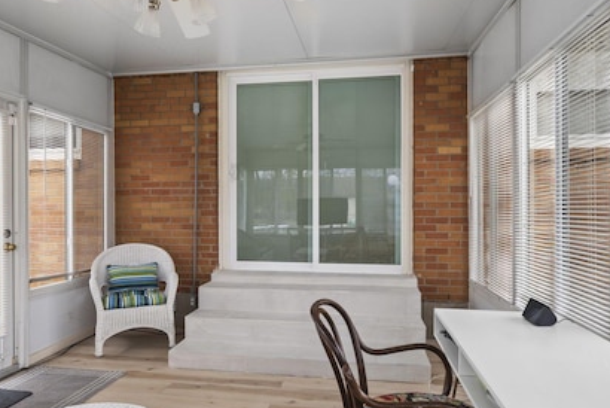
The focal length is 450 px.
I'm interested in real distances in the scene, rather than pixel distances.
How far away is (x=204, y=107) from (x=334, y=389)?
305cm

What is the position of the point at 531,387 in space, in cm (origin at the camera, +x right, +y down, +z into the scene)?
(61, 49, 121)

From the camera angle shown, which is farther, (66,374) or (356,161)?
(356,161)

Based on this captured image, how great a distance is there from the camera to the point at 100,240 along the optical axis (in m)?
4.66

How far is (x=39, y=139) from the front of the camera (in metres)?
3.89

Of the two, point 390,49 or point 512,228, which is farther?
point 390,49

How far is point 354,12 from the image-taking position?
3.38 m

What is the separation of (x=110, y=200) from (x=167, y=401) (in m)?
2.58

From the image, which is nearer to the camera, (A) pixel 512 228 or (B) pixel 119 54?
(A) pixel 512 228

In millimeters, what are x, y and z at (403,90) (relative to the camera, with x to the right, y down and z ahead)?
(949, -1088, 4453)

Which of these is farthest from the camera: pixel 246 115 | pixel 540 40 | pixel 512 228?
pixel 246 115

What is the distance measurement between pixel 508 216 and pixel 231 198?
104 inches

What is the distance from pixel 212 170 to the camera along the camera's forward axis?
4724 millimetres

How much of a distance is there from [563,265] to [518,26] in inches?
62.2

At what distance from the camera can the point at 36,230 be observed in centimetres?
382

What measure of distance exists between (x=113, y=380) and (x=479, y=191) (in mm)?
3362

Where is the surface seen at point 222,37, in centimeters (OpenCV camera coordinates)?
(-70, -139, 387)

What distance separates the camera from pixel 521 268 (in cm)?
291

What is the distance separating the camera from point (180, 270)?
474cm

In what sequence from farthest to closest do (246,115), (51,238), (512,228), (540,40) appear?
(246,115), (51,238), (512,228), (540,40)

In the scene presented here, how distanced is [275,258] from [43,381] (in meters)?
2.25

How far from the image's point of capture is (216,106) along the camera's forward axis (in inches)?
186

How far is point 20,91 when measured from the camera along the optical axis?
364 cm
